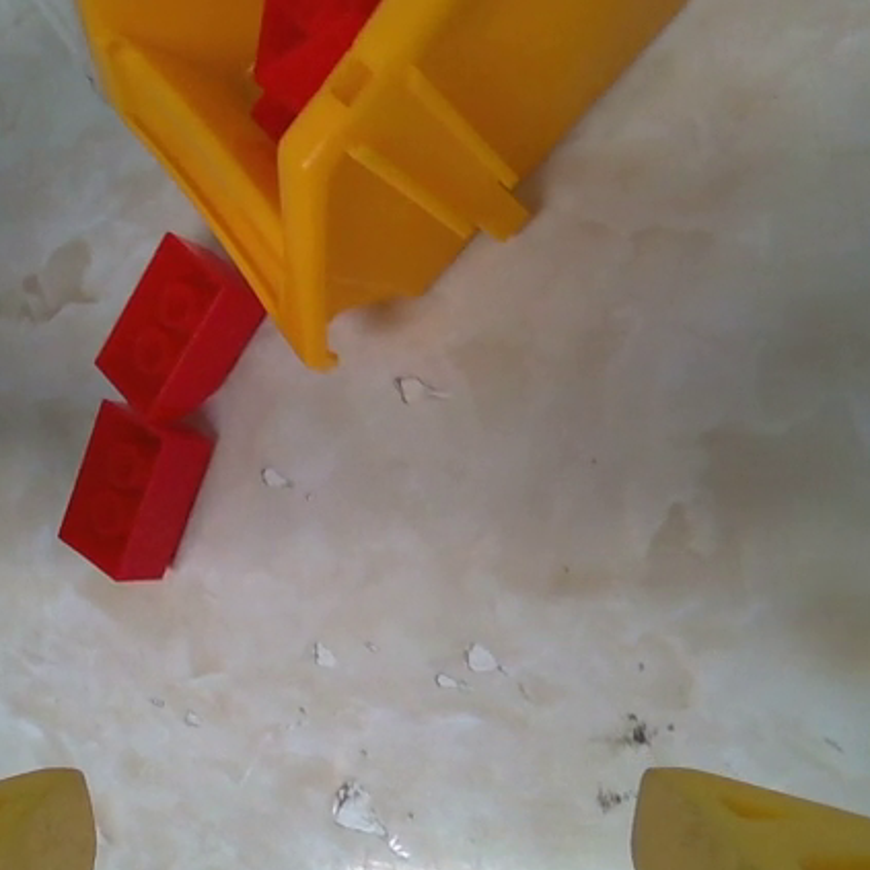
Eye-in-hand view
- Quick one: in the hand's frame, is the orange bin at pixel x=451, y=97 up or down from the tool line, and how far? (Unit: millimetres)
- 75 mm up
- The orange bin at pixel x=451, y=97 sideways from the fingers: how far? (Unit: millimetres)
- 17 mm to the right
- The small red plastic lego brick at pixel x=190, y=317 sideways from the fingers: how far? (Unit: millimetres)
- 48 mm to the left
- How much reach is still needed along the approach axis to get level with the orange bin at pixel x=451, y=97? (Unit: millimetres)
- ~100 mm
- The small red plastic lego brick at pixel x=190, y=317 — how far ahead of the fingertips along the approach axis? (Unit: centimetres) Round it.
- ~17 cm
